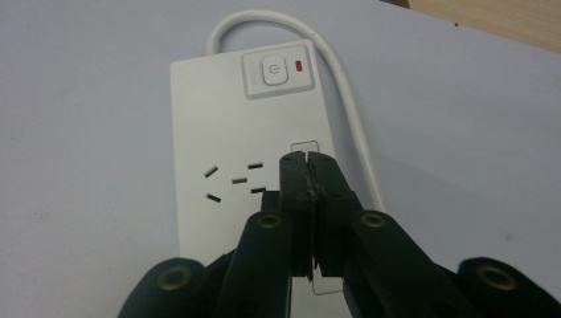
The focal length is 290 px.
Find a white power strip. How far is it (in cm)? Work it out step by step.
Position in the image: (248, 105)
Edge pixels: (175, 165), (330, 140)
Apparent size = sqrt((330 - 175)**2 + (165 - 140)**2) = 157 px
True size ~ 8.3 cm
Depth = focal length * true size / apparent size = 290 * 8.3 / 157 = 15.3 cm
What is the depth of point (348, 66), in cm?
18.3
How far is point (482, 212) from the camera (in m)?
0.158
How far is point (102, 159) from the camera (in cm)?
18.1
